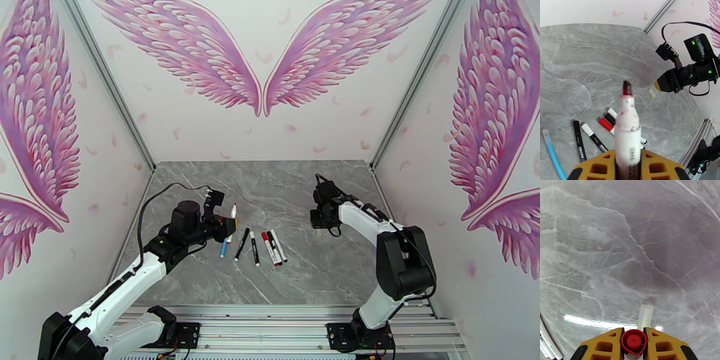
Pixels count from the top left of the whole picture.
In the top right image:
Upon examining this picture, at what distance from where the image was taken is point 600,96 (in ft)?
1.15

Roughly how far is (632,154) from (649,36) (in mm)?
867

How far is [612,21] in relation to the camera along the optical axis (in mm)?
588

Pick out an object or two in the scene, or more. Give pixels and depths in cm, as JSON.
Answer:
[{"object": "small pale cap", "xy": [651, 94], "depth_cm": 46.5}]

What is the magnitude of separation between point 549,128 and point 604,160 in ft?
0.78

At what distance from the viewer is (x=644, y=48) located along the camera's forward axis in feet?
2.06

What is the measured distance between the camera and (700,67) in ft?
0.94

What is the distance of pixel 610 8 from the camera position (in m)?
0.50

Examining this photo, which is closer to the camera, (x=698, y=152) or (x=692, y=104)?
(x=698, y=152)

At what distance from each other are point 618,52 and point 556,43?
254 mm

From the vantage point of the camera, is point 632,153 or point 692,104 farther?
point 692,104

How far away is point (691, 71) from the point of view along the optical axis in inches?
11.95

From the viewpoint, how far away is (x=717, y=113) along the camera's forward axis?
0.61 m

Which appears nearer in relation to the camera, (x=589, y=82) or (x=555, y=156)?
(x=555, y=156)

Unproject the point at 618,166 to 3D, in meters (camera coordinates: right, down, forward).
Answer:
(-0.007, 0.047, 0.065)

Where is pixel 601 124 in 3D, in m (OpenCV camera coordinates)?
(-0.072, 0.087, 0.301)

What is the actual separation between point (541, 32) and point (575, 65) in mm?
224

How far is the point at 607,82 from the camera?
0.39 meters
